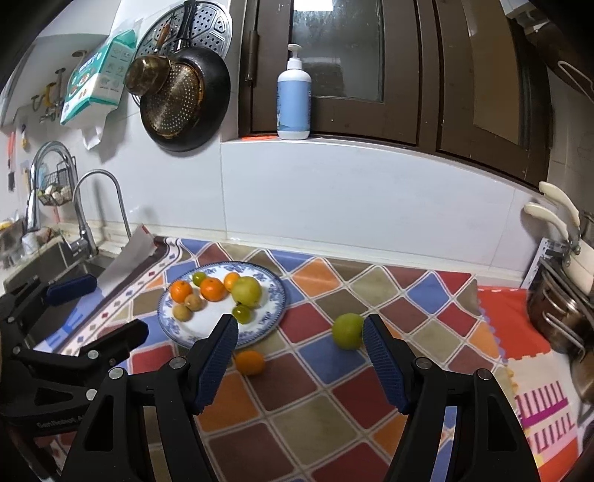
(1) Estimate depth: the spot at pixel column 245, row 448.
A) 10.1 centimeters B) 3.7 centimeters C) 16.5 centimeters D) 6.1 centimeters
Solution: C
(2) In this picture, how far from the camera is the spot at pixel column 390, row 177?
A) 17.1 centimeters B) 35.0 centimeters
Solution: B
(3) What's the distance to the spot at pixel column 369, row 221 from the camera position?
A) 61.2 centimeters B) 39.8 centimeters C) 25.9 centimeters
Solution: B
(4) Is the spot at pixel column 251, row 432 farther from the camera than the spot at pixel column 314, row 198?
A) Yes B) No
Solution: B
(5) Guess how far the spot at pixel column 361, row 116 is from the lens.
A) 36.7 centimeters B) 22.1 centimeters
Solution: A
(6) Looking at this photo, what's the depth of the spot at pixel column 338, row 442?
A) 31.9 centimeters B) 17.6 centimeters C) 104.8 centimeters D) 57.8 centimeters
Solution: B
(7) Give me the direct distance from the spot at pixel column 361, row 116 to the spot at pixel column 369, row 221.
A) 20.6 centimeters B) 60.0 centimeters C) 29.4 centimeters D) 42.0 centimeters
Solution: A
